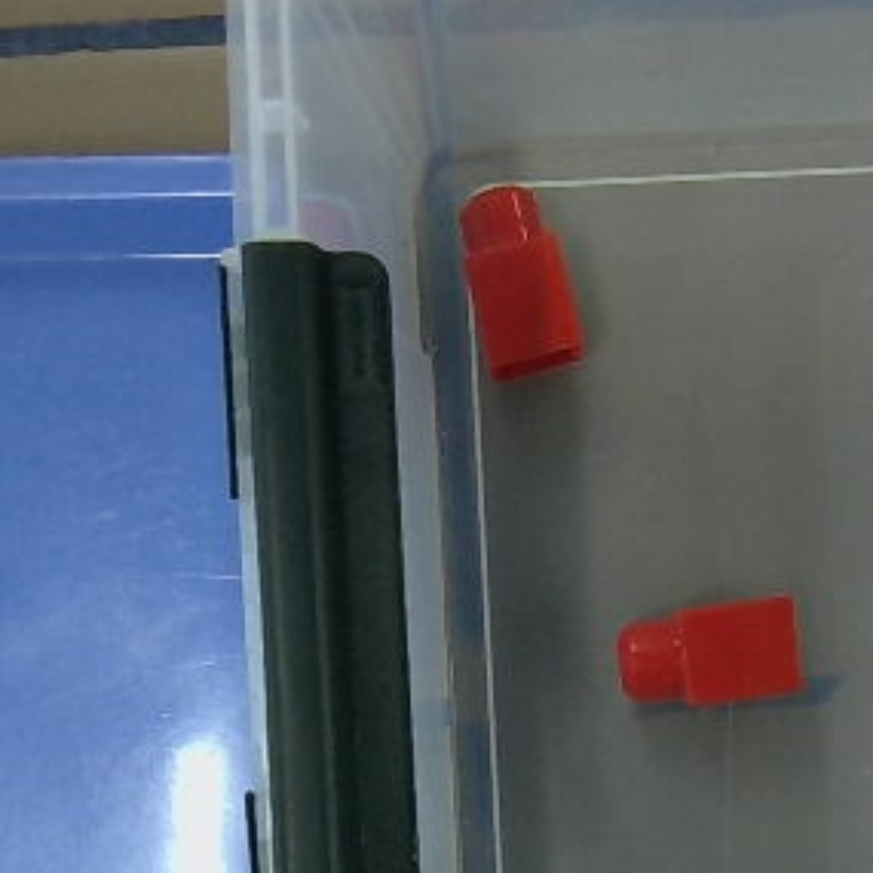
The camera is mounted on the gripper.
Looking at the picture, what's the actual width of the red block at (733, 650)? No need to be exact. 3 centimeters
